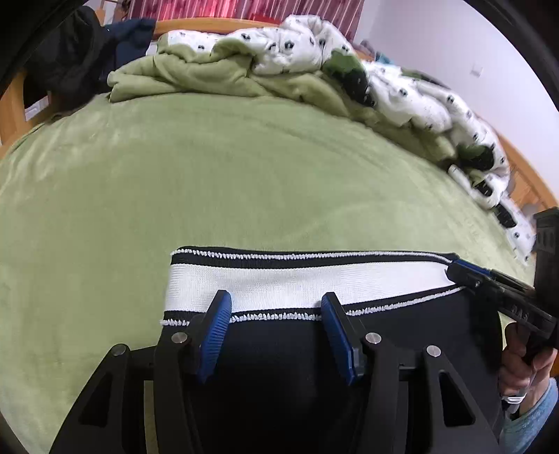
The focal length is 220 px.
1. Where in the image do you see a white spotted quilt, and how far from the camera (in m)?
(401, 94), 0.414 m
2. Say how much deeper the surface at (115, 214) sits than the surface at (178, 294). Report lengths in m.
Approx. 0.048 m.
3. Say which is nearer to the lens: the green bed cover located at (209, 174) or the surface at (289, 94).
The green bed cover located at (209, 174).
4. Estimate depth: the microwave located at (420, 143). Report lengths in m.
The camera can't see the microwave from here.
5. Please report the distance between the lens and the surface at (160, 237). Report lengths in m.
Approx. 0.162 m.
